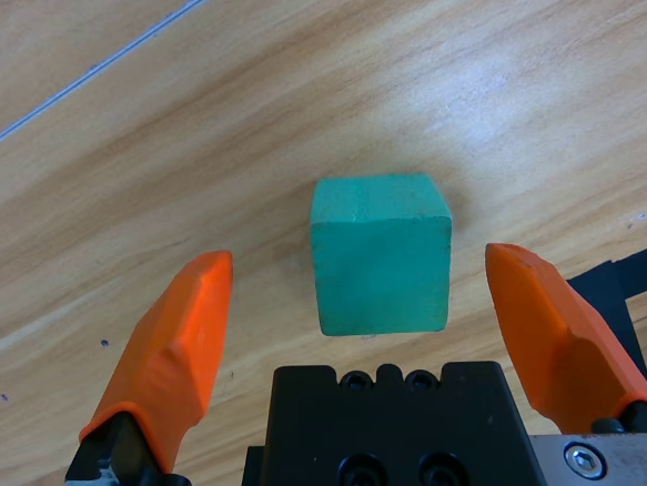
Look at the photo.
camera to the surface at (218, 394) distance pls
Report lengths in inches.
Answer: 8.2in
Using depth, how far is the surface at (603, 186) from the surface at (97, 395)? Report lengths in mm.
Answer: 239mm
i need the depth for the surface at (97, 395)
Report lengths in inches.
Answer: 8.4in
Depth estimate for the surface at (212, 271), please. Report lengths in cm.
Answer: 12.2cm
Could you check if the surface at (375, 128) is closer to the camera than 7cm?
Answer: no
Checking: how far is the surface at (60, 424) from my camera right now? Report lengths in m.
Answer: 0.222m
